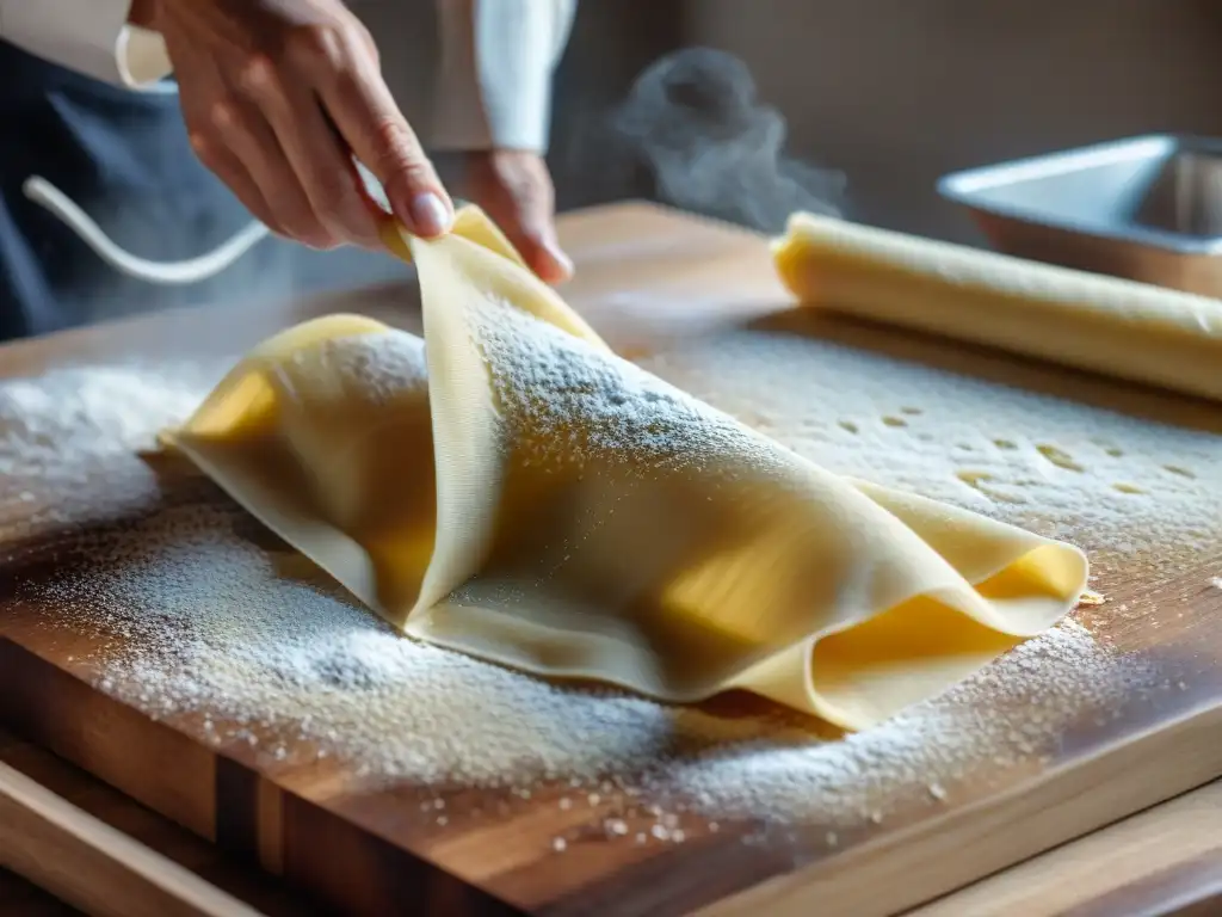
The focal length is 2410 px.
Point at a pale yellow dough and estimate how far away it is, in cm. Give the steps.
Pixel: (605, 510)
Edges: (223, 386), (1045, 627)
Span in pixels = √((1045 − 223)² + (627 − 386)²) = 857 px
True span ≈ 34.0 cm
Distance from the camera = focal length × true span ÷ span in pixels = 2410 × 34.0 ÷ 857 = 95.6 cm
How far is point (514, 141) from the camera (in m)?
1.377
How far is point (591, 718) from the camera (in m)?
0.875
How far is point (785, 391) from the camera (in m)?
1.184
